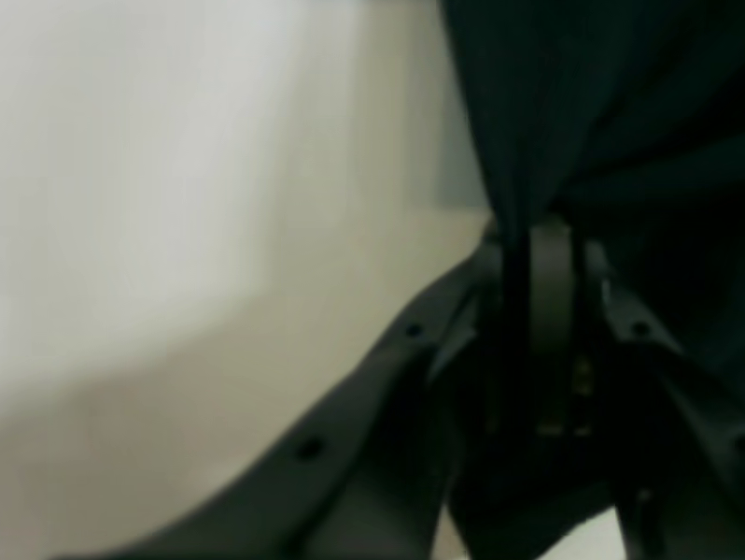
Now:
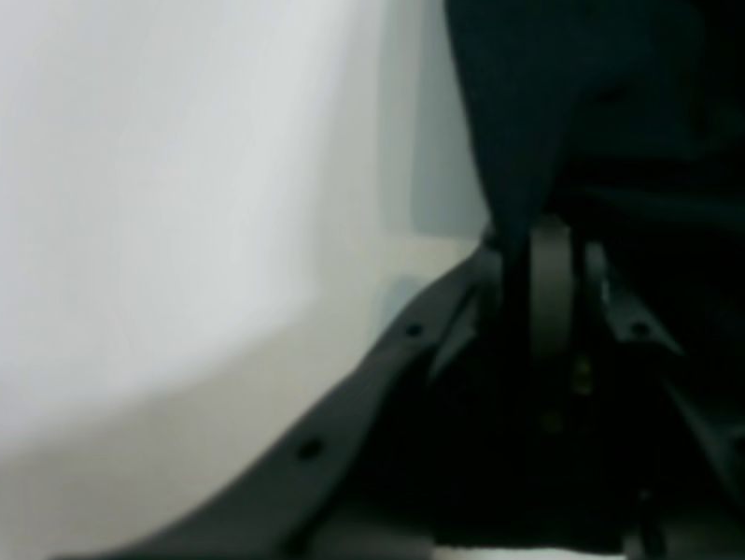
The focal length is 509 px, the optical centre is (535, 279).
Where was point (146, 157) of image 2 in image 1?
[169, 208]
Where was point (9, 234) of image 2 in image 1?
[13, 269]
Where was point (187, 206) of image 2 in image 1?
[206, 261]
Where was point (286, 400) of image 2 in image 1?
hidden
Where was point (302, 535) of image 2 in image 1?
on the gripper
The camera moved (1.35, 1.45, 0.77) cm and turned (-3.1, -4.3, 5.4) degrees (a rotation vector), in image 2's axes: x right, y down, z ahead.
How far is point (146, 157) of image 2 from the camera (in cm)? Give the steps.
In image 1: (169, 208)
Lens distortion: small
Corrected for the turn = (169, 208) rotated by (3.1, 4.3, -5.4) degrees = (216, 216)
Shift in x = 216 - 146 = 70 px
Pixels from centre = 216 - 535 = -319 px
Depth = (focal length * move right - pixels from centre * move ahead) / shift = (509 * 1.35 - (-319) * 0.77) / 70 = (687.15 - (-245.63)) / 70 = 932.78 / 70 = 13.3 cm
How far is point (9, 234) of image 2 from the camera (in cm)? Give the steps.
In image 1: (13, 269)
Lens distortion: too large to triangulate
Depth by eye: about 13.2 cm
